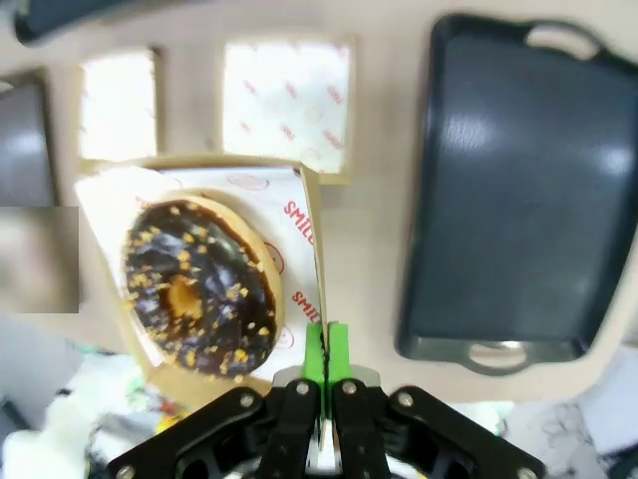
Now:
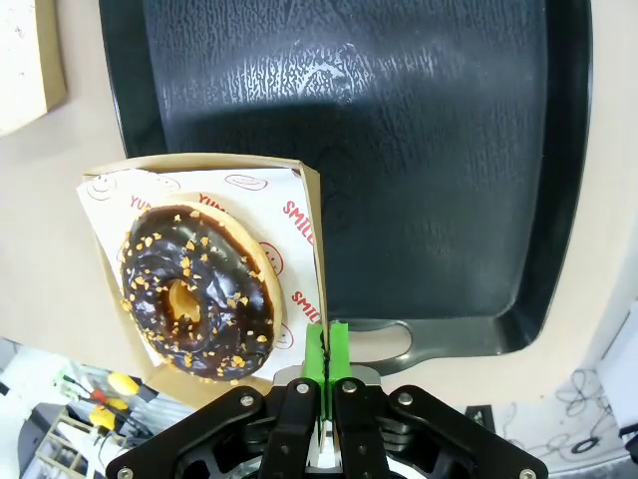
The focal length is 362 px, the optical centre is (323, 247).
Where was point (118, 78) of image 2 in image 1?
[419, 181]
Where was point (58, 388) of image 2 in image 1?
[128, 398]
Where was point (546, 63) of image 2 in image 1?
[619, 213]
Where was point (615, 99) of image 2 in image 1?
out of view
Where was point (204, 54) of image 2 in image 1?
[469, 180]
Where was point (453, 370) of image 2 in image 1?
[535, 375]
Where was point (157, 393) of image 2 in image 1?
hidden
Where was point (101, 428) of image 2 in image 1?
hidden
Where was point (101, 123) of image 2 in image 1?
[370, 198]
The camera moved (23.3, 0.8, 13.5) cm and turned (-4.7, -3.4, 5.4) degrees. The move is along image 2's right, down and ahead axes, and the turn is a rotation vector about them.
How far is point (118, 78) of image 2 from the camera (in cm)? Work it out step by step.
Same point in image 1: (419, 181)
Lens distortion: too large to triangulate
Depth by eye: about 18.6 cm
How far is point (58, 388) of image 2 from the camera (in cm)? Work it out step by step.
Same point in image 1: (128, 398)
Lens distortion: too large to triangulate
Depth by eye: about 64.0 cm
